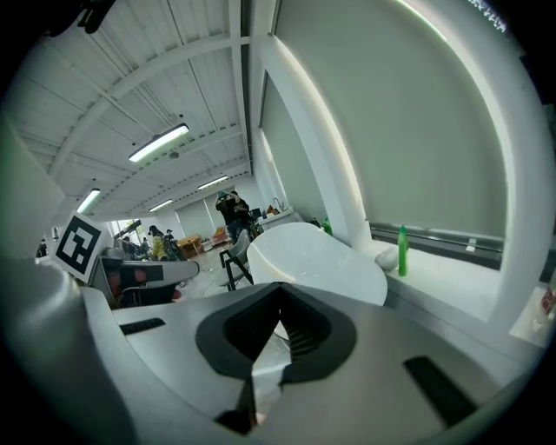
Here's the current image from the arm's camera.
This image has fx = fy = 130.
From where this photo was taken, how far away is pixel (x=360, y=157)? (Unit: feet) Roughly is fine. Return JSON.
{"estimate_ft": 2}
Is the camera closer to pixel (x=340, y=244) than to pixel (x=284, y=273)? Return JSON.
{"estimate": true}
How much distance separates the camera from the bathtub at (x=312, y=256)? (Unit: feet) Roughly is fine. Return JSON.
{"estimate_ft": 4}
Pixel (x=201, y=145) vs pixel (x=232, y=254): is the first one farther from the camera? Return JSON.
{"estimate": true}
